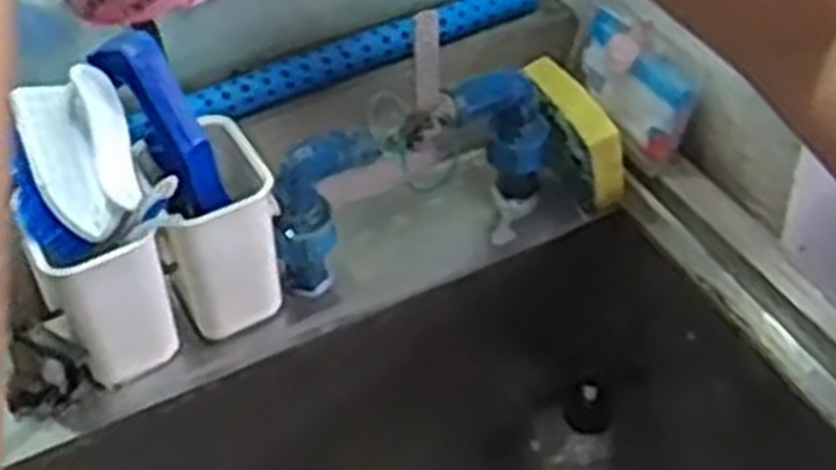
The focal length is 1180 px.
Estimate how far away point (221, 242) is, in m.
0.712
